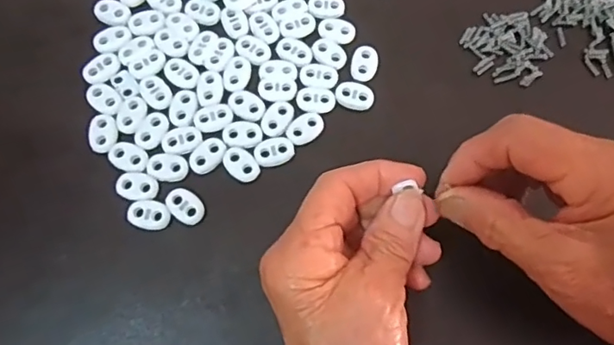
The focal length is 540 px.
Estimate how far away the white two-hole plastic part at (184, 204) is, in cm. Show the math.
Endpoints: (170, 191), (200, 221)
Actual size: about 2.3 cm
Size in the image = sqrt((200 - 170)^2 + (221 - 191)^2) = 42 px
Distance from the camera = focal length * actual size / size in the image = 540 * 2.3 / 42 = 29.6 cm
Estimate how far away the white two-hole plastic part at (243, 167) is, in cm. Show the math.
Endpoints: (224, 152), (257, 177)
Actual size: about 2.3 cm
Size in the image = sqrt((257 - 224)^2 + (177 - 152)^2) = 41 px
Distance from the camera = focal length * actual size / size in the image = 540 * 2.3 / 41 = 30.3 cm
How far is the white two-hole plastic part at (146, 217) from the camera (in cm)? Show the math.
Endpoints: (126, 215), (171, 215)
Actual size: about 2.4 cm
Size in the image = 171 - 126 = 45 px
Distance from the camera = focal length * actual size / size in the image = 540 * 2.4 / 45 = 28.8 cm
